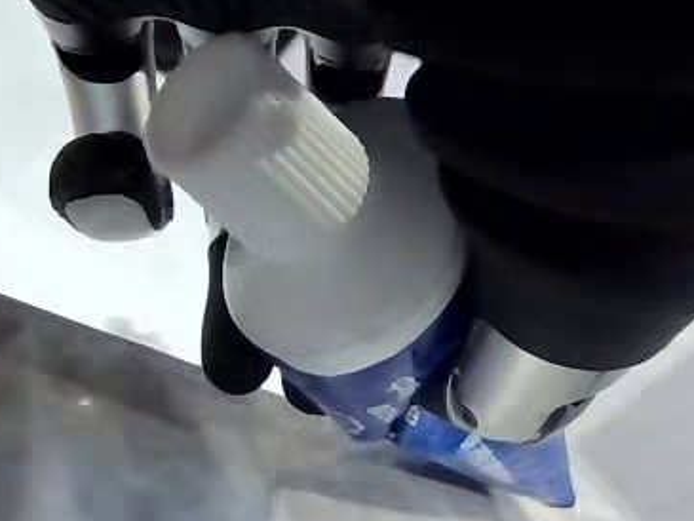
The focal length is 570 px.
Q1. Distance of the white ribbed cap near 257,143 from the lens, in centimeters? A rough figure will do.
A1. The camera is 7 centimeters from the white ribbed cap near 257,143.

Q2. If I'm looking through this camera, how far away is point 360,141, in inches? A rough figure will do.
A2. It's roughly 3 inches from the lens.

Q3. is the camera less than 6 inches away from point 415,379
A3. Yes

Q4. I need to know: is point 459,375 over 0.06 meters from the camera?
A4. Yes

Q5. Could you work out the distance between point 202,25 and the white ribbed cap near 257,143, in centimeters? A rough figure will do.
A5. Roughly 3 centimeters.

